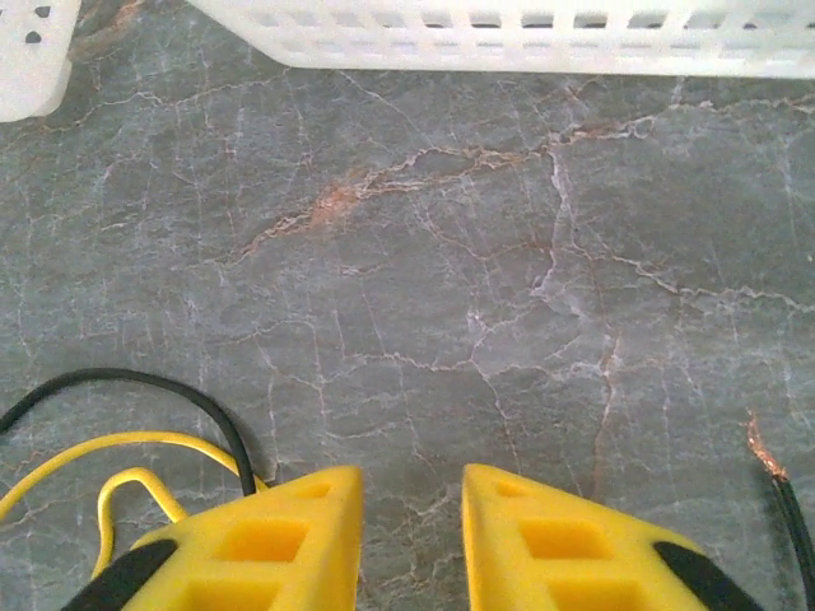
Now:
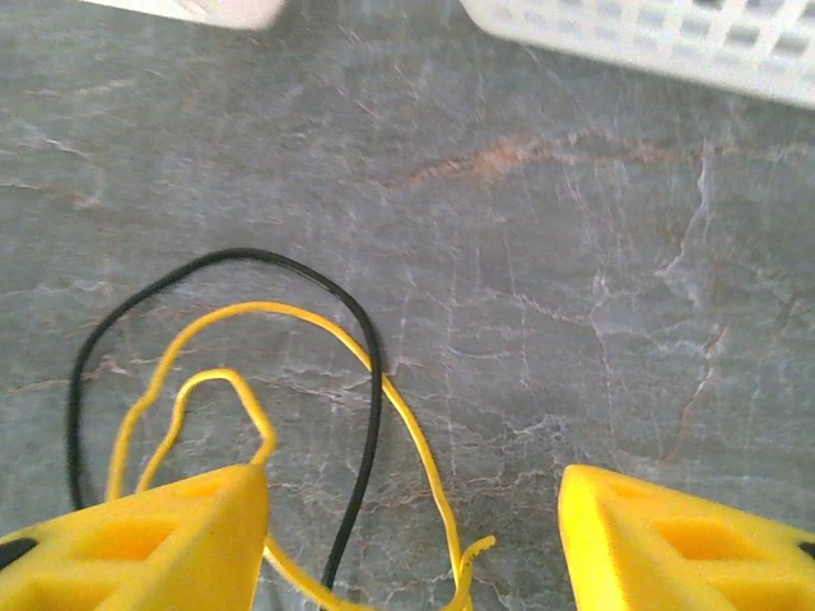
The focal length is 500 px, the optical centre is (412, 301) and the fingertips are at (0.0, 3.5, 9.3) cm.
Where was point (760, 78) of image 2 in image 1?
[580, 58]
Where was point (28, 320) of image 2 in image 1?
out of view
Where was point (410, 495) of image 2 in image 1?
out of view
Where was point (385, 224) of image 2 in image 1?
[229, 306]
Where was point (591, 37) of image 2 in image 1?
[389, 52]
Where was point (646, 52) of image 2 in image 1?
[453, 56]
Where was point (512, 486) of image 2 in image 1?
[430, 580]
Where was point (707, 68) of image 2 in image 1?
[523, 58]
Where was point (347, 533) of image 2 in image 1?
out of view
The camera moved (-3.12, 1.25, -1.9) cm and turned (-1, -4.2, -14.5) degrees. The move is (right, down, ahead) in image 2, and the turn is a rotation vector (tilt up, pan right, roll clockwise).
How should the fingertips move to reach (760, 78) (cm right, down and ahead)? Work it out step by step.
Match in image 1: (580, 58)
Lens distortion: small
Corrected for the turn = (580, 58) rotated by (1, 4.2, 14.5) degrees = (683, 96)
Disparity in x = 683 - 760 = -77 px
Pixels from centre = 683 - 412 = 271 px
Depth = (focal length × move right - pixels from centre × move ahead) / disparity = (500 × (-3.12) - 271 × (-1.9)) / (-77) = (-1560 - (-514.9)) / (-77) = -1045.1 / (-77) = 13.6 cm
Right of the camera = (x - centre x) × depth / focal length = (760 - 412) × 13.6 / 500 = 9.5 cm
Down from the camera = (y - centre y) × depth / focal length = (78 - 301) × 13.6 / 500 = -6.1 cm
From the fingertips = (right, down, depth) - fingertips = (9.5, -6.1, 13.6) - (0.0, 3.5, 9.3) = (9.5, -9.6, 4.3) cm
Between the fingers? no
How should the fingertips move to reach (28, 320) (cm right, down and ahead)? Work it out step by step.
Match in image 1: out of view, so can't triangulate
Depth ≈ 18.5 cm
Right of the camera ≈ -14.4 cm
Down from the camera ≈ 0.7 cm
From the fingertips = (right, down, depth) - fingertips = (-14.4, 0.7, 18.5) - (0.0, 3.5, 9.3) = (-14.4, -2.8, 9.2) cm
Between the fingers? no
